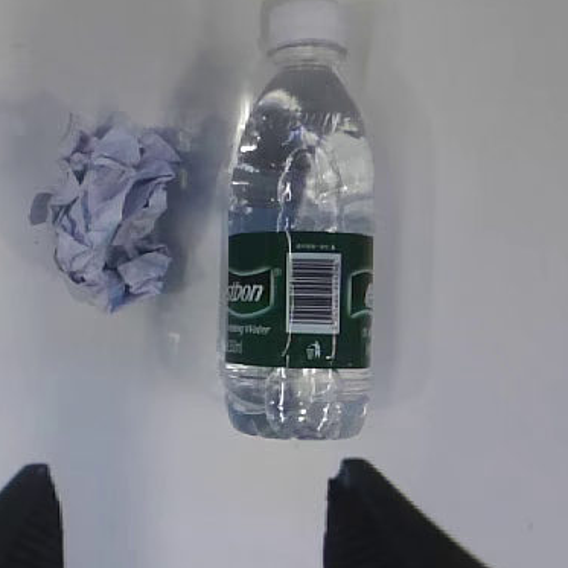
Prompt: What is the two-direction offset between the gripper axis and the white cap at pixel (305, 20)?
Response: 52 millimeters to the right, 60 millimeters up

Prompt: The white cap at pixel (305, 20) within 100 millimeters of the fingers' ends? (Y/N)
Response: N

